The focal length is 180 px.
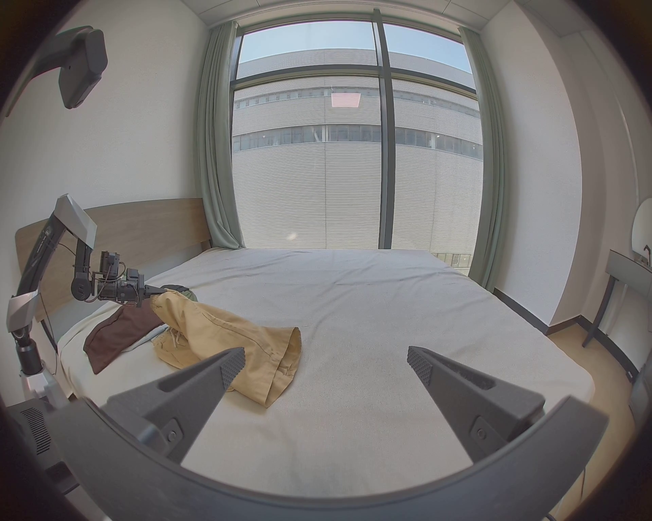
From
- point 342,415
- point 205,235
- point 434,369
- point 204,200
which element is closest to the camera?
point 434,369

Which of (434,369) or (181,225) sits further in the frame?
(181,225)

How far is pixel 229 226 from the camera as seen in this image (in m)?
1.43

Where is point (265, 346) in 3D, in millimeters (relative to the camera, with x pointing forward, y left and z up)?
(374, 139, -200)

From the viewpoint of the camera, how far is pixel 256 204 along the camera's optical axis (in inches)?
59.04

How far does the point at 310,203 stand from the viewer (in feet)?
4.94

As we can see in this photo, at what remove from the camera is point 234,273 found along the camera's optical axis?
923 mm

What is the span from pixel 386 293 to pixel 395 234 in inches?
34.69

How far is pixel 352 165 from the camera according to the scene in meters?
1.40

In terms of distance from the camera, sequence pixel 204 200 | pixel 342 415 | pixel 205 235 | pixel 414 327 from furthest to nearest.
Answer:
pixel 205 235 → pixel 204 200 → pixel 414 327 → pixel 342 415

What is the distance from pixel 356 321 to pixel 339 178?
1.27m

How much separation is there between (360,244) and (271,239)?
829 mm

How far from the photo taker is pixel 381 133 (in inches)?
51.17

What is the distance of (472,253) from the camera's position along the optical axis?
1.45m

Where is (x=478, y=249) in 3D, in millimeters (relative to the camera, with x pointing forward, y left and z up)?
(1297, -1415, 106)

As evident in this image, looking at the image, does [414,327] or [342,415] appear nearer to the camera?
[342,415]

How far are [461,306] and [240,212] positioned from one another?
1745mm

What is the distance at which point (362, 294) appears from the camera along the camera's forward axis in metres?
0.72

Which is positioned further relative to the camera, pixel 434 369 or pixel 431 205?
pixel 431 205

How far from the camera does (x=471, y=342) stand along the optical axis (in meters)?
0.40

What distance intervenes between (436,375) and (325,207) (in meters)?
1.55

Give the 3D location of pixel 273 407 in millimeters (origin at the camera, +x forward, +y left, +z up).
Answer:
(276, 103, -290)

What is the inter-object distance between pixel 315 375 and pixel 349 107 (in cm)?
185.7
